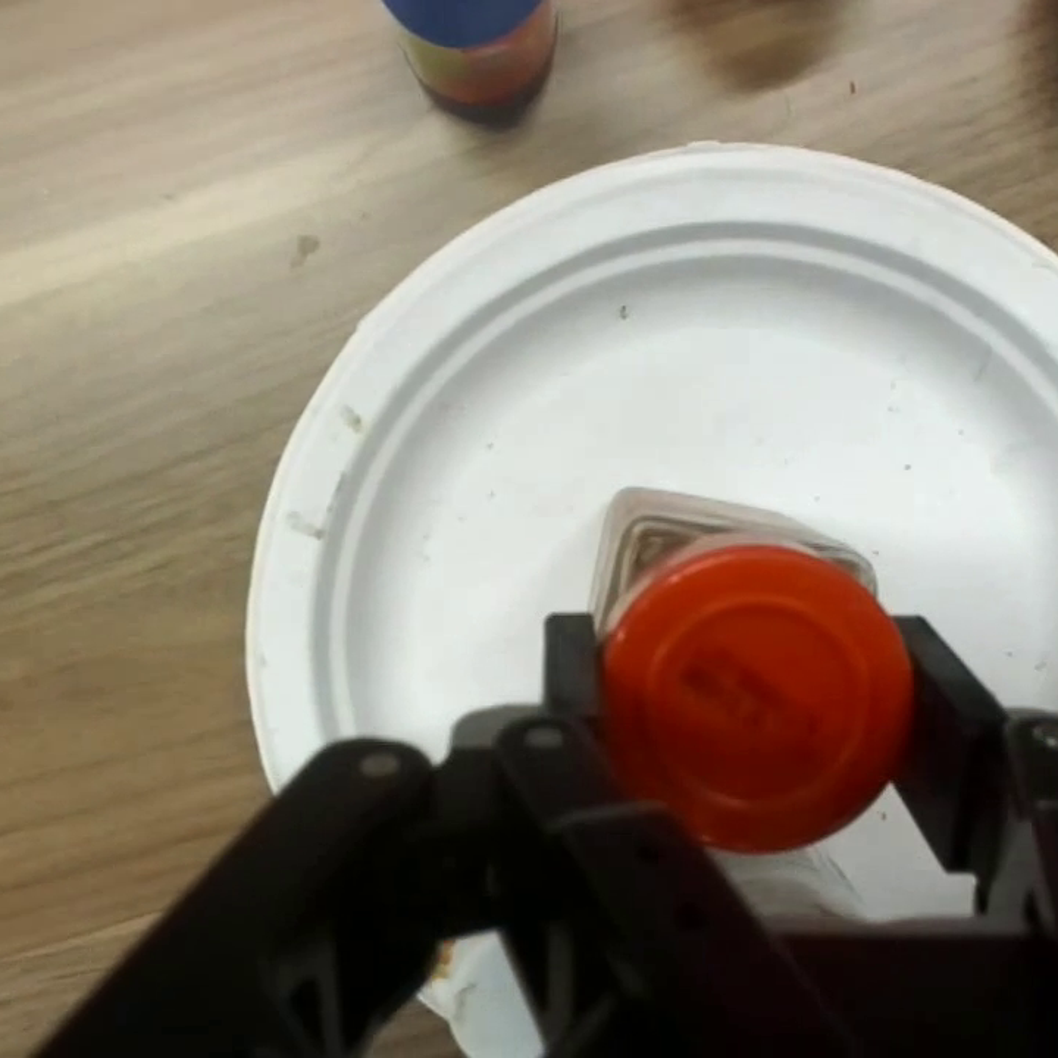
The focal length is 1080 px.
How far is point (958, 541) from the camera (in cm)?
25.4
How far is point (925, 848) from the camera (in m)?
0.262
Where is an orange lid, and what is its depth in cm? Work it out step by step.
Position in the image: (756, 659)
Endpoints: (756, 544), (756, 851)
Apparent size = 851 - 544 = 307 px
Actual size: about 4.3 cm
Distance = focal length * actual size / apparent size = 1080 * 4.3 / 307 = 15.1 cm
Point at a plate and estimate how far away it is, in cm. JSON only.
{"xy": [744, 325], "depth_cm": 24.9}
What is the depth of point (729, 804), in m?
0.148
